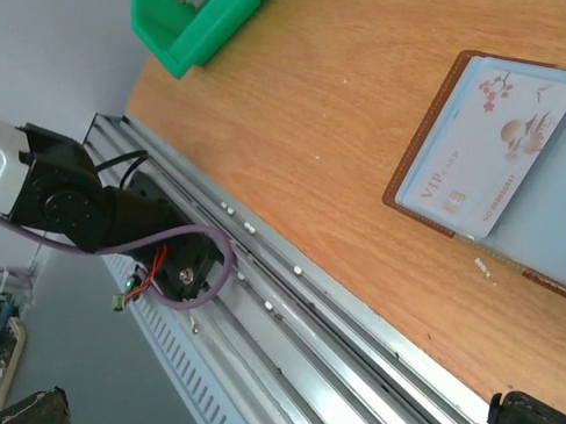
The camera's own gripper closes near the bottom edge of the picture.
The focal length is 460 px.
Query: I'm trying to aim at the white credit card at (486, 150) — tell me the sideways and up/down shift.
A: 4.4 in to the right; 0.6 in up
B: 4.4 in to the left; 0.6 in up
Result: A
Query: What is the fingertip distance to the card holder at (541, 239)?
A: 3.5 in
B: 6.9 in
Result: B
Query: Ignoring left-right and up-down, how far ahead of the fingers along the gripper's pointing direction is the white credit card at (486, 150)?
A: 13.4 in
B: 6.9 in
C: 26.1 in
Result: B
